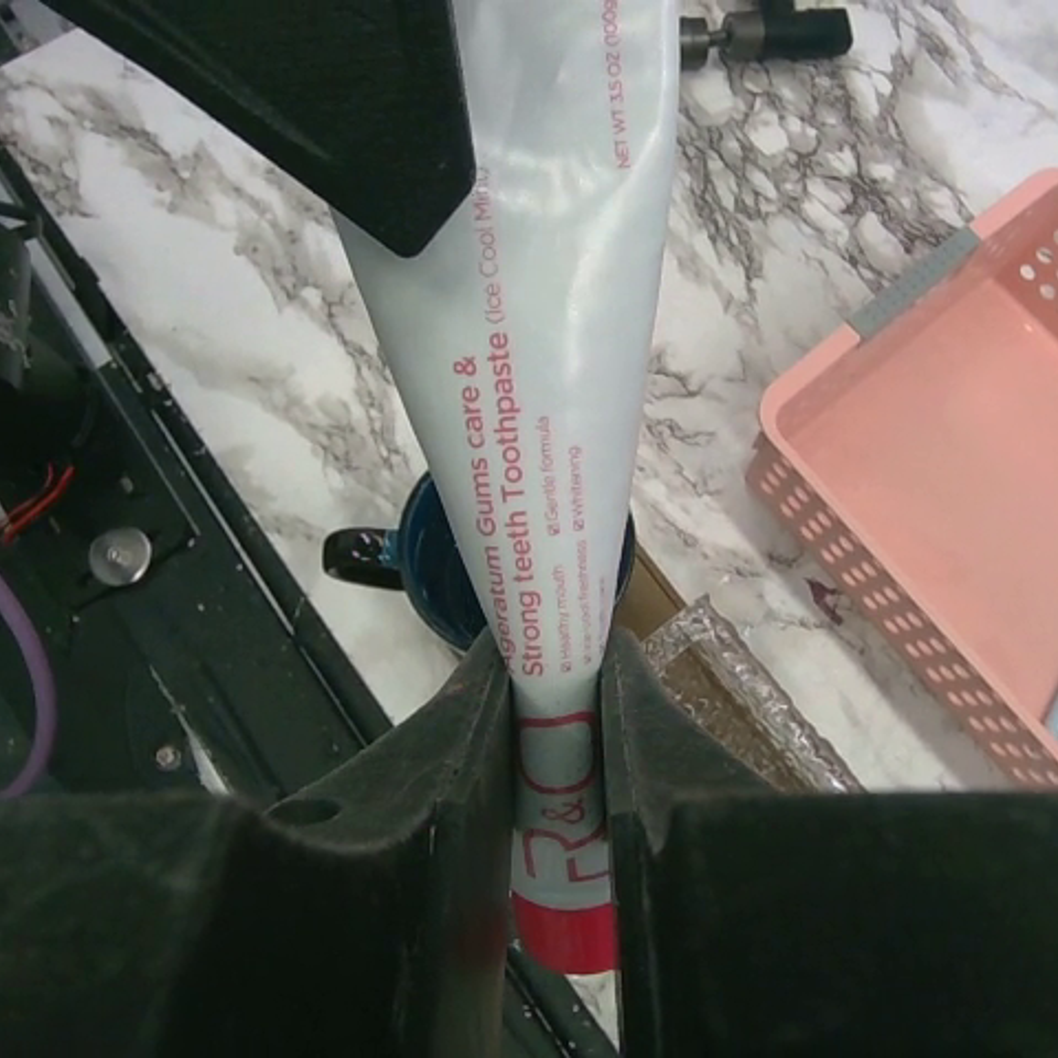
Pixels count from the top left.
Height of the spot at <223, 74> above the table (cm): 35.8
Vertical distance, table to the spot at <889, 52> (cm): 0.0
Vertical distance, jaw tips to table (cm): 27.9
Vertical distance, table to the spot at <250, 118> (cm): 35.5
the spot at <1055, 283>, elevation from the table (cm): 3.1
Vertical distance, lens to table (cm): 42.8
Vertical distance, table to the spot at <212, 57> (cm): 35.9
